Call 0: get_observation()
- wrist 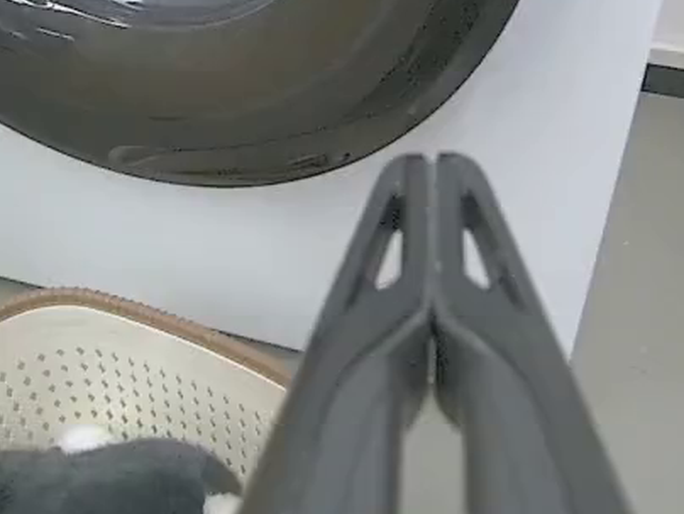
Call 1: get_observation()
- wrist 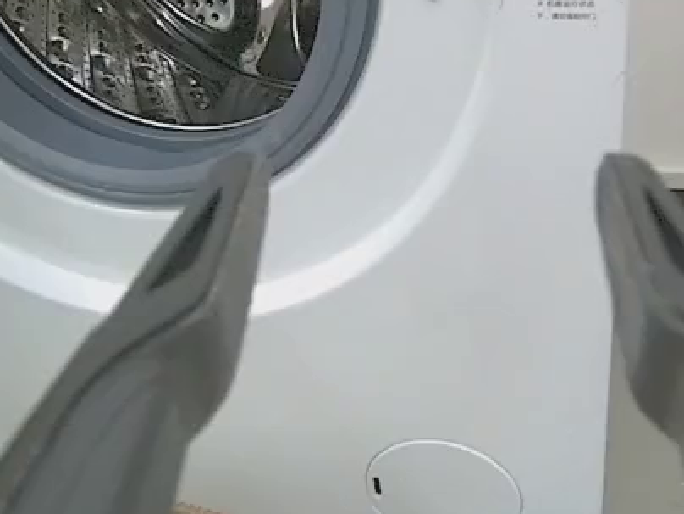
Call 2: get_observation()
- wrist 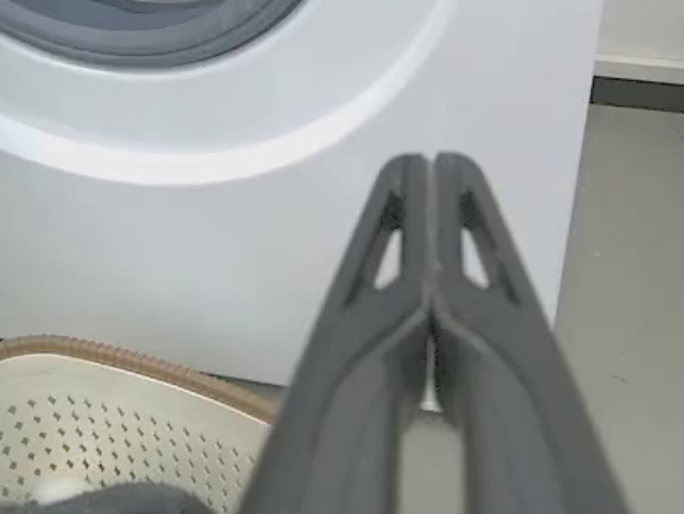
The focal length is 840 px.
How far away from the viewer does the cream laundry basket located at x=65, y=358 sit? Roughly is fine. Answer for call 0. 62cm
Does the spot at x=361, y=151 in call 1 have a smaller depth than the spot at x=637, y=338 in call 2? yes
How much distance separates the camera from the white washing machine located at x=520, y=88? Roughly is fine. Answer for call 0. 46cm
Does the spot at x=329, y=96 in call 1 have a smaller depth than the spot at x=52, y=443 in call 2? yes
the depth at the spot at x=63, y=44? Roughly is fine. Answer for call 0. 52cm
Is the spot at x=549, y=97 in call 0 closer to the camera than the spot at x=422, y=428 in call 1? yes
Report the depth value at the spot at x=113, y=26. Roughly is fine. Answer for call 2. 54cm
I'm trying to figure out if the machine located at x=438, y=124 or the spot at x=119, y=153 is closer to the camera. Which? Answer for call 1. the machine located at x=438, y=124
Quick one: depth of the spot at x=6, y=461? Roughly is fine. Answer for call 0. 58cm
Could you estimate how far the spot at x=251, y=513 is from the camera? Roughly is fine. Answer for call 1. 69cm
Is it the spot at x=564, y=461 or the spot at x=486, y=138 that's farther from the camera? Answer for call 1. the spot at x=564, y=461
